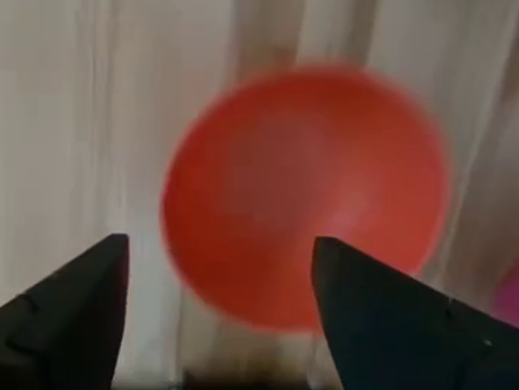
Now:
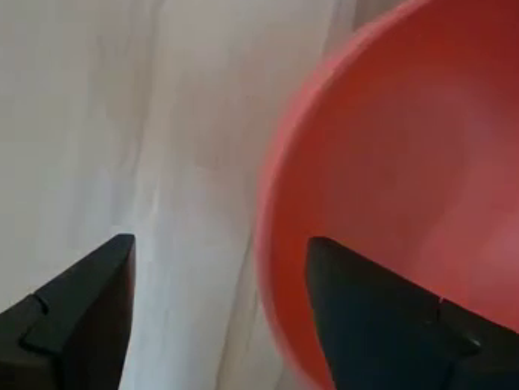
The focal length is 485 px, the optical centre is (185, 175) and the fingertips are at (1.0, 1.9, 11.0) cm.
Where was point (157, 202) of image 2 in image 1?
[124, 189]
